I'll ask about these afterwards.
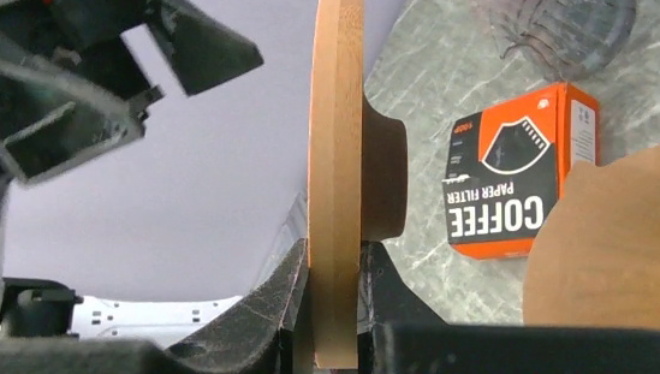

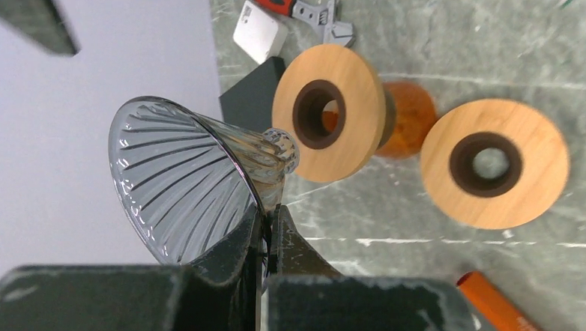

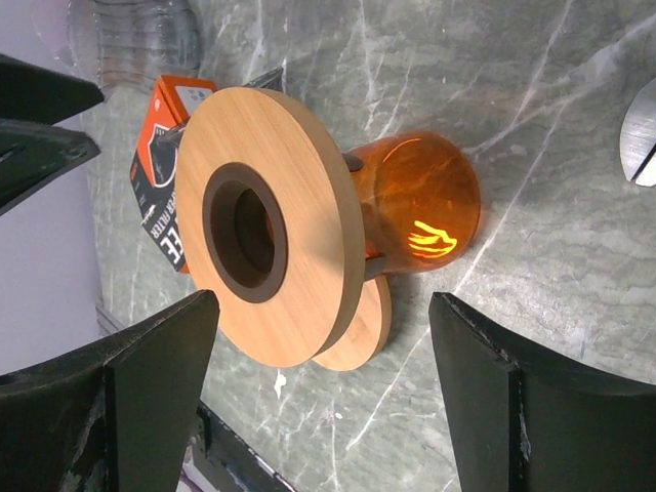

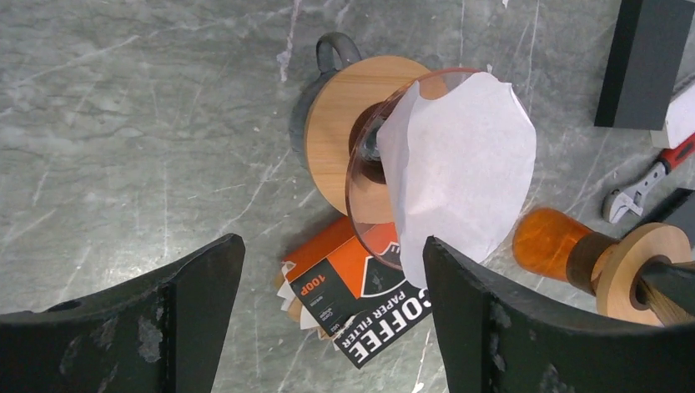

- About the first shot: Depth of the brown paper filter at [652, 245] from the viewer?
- 21.2 cm.
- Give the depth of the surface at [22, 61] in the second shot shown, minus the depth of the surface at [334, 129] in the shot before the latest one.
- 10.2 cm.
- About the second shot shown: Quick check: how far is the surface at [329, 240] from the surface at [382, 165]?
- 14.1 cm.
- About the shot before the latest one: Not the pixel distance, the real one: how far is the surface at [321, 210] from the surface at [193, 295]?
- 5.1 cm.
